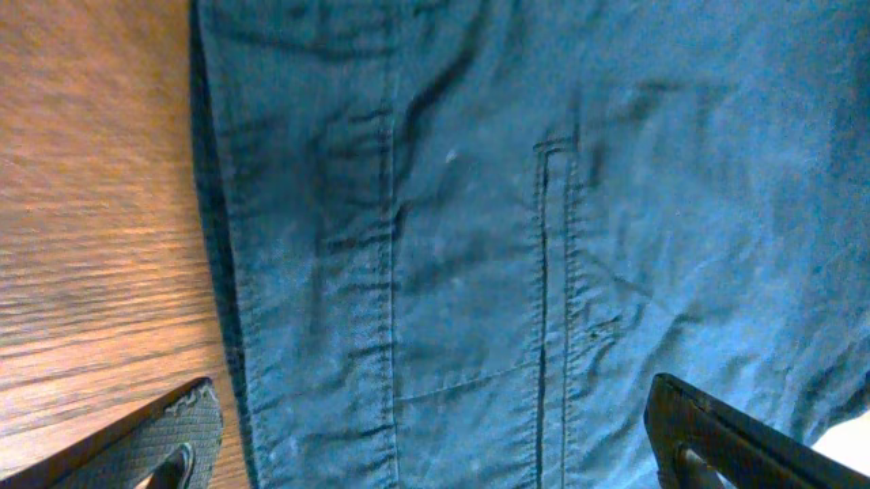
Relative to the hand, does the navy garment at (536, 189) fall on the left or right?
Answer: right
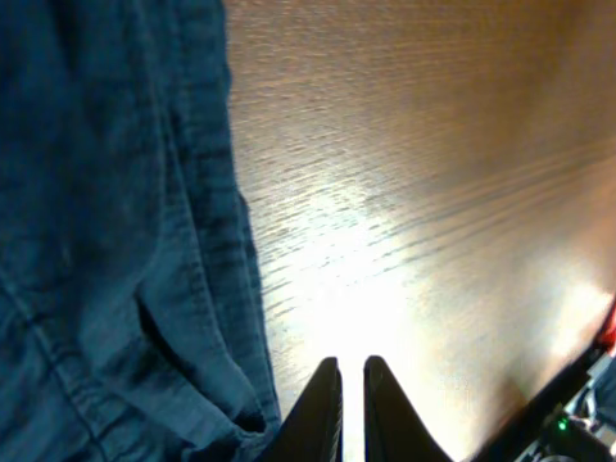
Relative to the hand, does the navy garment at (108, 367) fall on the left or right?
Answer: left
